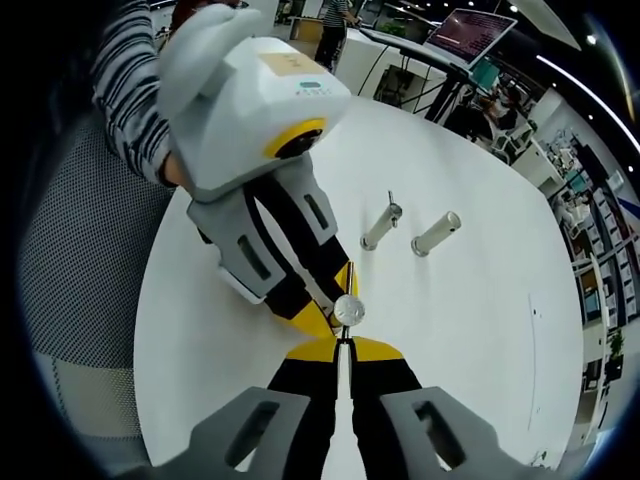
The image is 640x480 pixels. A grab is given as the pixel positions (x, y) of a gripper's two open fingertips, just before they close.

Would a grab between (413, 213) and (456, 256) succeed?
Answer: Yes

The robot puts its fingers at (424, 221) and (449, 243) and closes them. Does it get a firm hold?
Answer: Yes

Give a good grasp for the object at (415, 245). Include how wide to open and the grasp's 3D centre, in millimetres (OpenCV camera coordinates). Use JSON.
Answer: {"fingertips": [[425, 218], [448, 249]], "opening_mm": 41, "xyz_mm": [111, -11, 206]}

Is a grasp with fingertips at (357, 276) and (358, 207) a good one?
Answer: No

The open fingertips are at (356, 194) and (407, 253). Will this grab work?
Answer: Yes

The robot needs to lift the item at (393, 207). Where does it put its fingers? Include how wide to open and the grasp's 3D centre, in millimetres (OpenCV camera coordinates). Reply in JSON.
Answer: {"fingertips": [[352, 230], [407, 231]], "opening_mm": 59, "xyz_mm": [46, -12, 192]}

